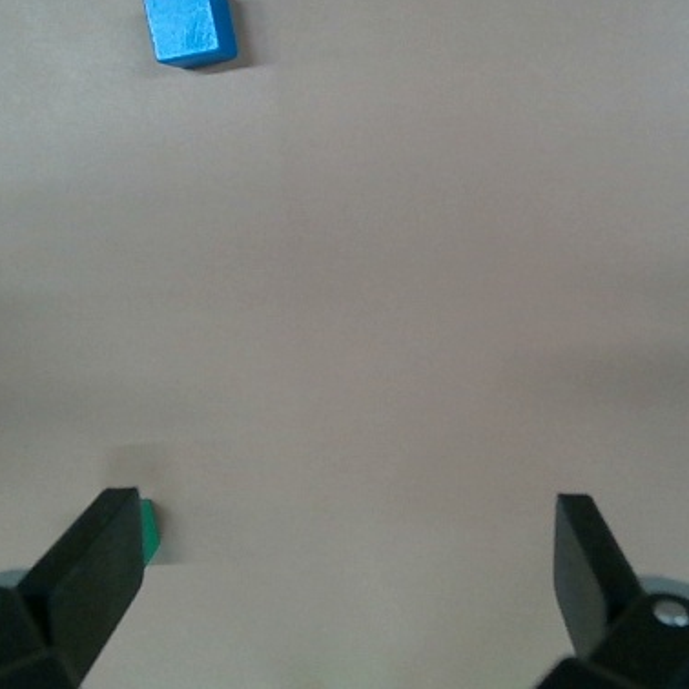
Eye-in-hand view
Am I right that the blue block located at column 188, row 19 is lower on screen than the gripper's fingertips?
no
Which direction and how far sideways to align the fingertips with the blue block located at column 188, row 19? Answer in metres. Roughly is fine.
left by 0.14
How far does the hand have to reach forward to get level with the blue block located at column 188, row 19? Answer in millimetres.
366
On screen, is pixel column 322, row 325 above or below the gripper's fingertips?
above
